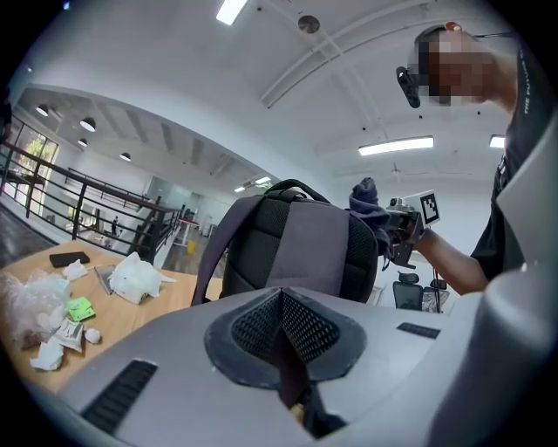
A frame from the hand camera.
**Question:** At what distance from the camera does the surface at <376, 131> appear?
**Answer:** 186.9 centimetres or so.

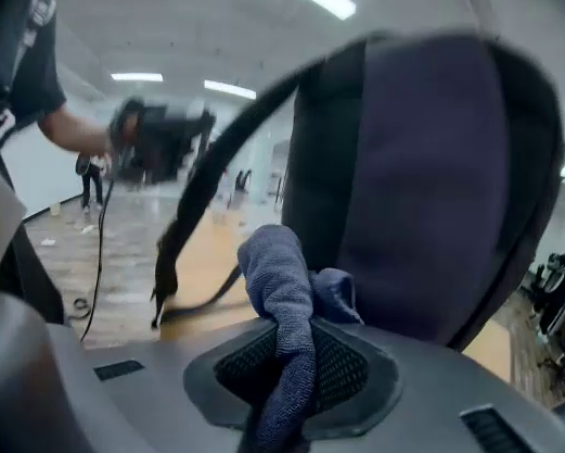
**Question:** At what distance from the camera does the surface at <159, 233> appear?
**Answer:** 210.3 centimetres or so.

